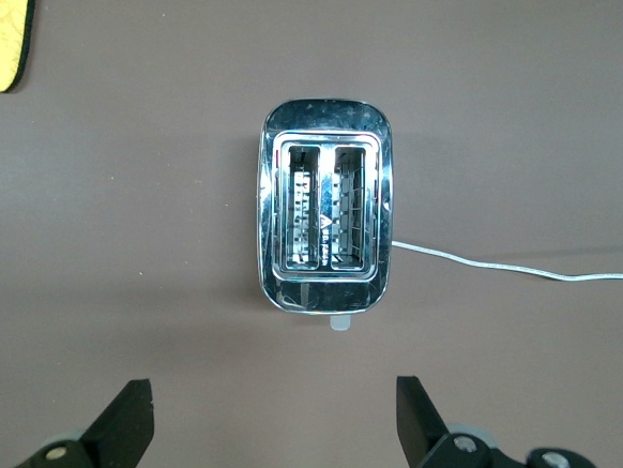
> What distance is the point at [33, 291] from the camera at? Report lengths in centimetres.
63.4 cm
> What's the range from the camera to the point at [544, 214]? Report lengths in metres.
0.672 m
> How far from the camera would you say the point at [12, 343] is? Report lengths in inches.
25.1 in
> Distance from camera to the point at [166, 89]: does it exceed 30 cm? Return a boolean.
True
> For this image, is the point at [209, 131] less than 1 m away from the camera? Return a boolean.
True
